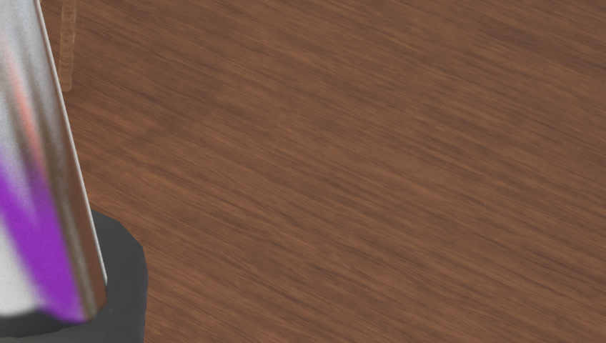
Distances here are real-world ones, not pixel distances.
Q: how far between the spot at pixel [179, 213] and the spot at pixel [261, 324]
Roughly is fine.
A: Approximately 1 ft.
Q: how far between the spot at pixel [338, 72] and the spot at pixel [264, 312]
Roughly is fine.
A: Approximately 3 ft.
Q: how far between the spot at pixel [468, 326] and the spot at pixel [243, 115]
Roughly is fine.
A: Approximately 2 ft.
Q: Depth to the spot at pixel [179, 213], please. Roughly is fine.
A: 7 ft from the camera.
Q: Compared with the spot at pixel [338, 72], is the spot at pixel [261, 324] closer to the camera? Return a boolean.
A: true
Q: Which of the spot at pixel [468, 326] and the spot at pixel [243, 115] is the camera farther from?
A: That would be the spot at pixel [243, 115].
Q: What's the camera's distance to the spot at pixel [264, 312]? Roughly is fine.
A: I'd say 6 ft.
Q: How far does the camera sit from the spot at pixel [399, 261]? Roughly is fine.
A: Estimated at 7 ft.
